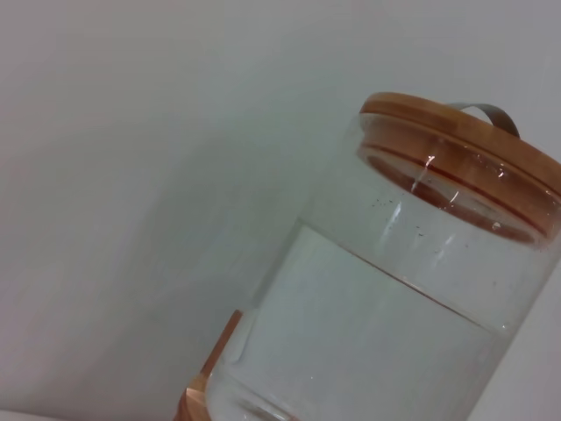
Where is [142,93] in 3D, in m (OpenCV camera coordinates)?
(-0.091, -0.082, 0.369)

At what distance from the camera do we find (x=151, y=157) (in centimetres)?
38.4

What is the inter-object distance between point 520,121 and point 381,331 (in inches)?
13.05

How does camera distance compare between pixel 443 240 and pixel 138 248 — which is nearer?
pixel 443 240

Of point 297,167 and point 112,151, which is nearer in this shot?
point 112,151

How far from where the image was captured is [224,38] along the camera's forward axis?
383 mm

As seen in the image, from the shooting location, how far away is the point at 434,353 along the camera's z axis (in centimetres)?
27.5

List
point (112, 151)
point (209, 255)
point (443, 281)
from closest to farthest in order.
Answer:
point (443, 281)
point (112, 151)
point (209, 255)

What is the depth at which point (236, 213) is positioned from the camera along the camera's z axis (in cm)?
42.3

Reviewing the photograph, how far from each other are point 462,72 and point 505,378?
402 millimetres

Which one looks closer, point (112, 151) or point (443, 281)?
point (443, 281)

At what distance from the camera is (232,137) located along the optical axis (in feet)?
1.326

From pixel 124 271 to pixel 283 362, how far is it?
160 mm

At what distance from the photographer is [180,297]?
426 mm

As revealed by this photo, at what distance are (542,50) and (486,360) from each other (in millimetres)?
339

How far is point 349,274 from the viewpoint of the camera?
28.2cm

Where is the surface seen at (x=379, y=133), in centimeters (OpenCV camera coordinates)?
(5.8, -4.4, 29.8)

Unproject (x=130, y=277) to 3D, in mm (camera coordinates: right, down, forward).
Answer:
(-109, 49, 403)

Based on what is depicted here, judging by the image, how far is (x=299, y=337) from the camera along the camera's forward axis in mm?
294

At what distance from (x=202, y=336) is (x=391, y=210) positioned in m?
0.229

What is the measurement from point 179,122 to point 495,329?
0.246m

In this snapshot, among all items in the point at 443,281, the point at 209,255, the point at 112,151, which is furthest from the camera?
the point at 209,255

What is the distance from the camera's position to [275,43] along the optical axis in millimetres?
399
